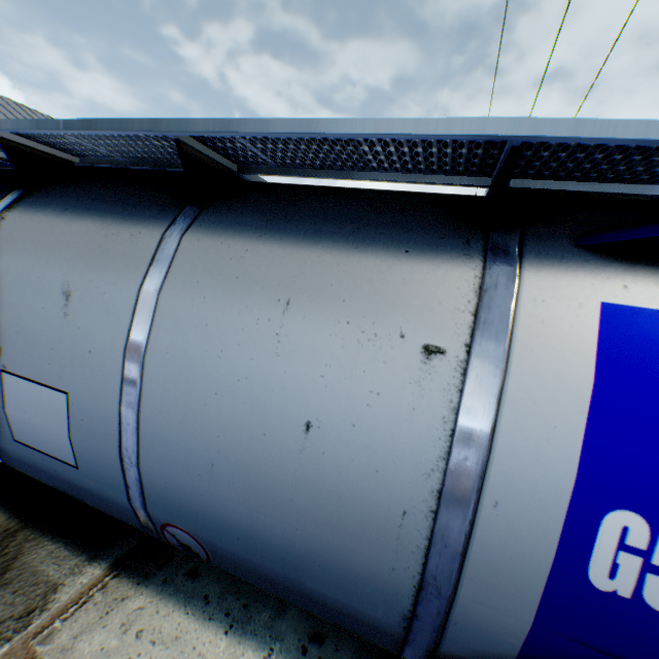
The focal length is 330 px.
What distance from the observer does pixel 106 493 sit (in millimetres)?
2018

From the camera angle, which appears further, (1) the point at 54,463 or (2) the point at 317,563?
(1) the point at 54,463

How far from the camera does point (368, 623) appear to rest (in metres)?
1.57

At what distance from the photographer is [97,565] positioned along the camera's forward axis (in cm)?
244

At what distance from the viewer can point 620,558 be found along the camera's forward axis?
1085 mm

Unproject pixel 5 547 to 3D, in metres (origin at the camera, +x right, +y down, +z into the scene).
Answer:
(-2.43, 1.64, 2.48)

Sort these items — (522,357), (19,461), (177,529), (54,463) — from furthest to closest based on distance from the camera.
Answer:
1. (19,461)
2. (54,463)
3. (177,529)
4. (522,357)

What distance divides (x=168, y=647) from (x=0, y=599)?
1163 mm

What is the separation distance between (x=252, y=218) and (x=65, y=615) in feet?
8.98

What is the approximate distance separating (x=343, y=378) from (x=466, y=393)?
478 mm

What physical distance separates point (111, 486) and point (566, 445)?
232cm

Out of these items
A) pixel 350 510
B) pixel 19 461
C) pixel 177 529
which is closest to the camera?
pixel 350 510

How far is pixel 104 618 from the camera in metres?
2.11

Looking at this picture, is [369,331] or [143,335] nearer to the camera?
[369,331]

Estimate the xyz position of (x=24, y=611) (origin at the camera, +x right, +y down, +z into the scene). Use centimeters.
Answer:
(-193, 178, 208)

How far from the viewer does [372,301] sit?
140 cm

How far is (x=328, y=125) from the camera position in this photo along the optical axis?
137 centimetres

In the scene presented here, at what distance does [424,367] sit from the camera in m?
1.28

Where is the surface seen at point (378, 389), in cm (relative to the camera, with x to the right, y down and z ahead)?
(20, 24, 133)

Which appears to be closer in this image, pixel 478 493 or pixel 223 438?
pixel 478 493

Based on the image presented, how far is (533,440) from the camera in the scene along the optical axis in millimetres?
1155

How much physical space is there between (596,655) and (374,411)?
1123mm

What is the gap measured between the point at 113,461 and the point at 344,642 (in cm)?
189
